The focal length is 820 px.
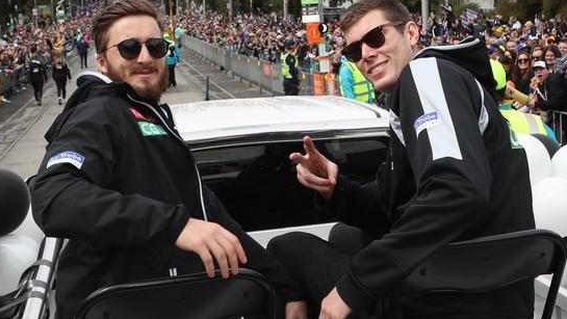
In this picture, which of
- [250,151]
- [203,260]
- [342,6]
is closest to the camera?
[203,260]

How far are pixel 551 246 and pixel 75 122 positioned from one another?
127 centimetres

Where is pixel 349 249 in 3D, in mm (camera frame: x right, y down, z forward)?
(224, 309, 2796)

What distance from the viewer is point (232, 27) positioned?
5517cm

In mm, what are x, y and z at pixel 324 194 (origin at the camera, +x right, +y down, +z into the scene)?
(136, 119, 2751)

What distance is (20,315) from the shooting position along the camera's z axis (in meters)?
2.73

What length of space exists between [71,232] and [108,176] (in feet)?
0.76

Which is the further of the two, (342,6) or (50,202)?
(342,6)

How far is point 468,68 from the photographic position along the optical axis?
232 cm

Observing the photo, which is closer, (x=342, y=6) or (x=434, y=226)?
(x=434, y=226)

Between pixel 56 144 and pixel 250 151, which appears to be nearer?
pixel 56 144

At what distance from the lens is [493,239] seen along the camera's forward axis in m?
2.02

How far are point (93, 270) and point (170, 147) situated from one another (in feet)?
1.27

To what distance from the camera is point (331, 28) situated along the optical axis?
38472 millimetres

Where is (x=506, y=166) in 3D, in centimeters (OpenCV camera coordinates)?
(59, 2, 218)

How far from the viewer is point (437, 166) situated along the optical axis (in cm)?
199

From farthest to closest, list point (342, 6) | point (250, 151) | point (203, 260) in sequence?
point (342, 6) → point (250, 151) → point (203, 260)

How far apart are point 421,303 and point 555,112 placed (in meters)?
8.57

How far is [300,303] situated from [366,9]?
0.93 meters

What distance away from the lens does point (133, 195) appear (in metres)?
1.94

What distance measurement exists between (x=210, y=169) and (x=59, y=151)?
1977 millimetres

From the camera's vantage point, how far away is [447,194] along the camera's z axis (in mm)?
1958

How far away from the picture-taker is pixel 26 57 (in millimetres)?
38447
